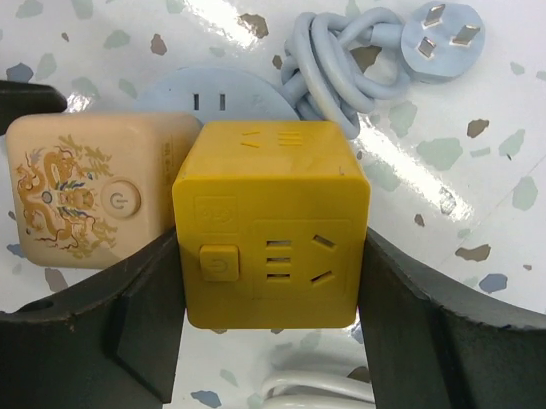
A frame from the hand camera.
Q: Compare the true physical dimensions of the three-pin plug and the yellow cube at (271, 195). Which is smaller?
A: The three-pin plug
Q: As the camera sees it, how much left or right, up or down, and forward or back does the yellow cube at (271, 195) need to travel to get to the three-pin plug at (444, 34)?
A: 0.084 meters to the right, 0.077 meters up and 0.075 meters forward
